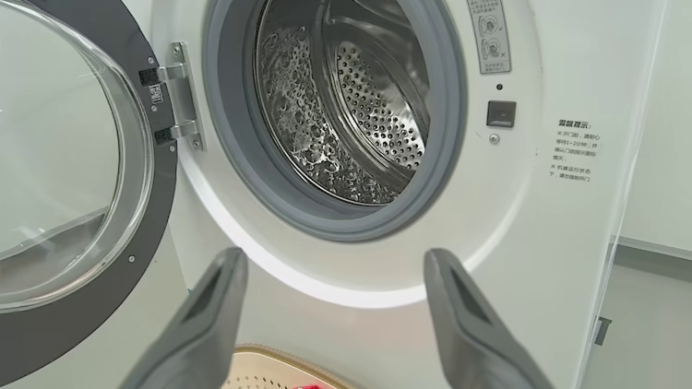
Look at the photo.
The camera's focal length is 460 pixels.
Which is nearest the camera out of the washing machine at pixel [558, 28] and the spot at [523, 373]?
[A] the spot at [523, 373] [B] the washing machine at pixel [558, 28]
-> A
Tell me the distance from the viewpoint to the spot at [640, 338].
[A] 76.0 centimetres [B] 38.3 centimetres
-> A
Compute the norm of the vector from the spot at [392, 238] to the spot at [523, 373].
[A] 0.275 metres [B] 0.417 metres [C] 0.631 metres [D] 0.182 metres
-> B
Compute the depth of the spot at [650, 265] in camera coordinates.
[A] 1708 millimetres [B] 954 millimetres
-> B
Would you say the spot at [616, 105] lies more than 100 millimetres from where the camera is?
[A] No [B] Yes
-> B
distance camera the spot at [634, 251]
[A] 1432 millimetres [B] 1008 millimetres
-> B
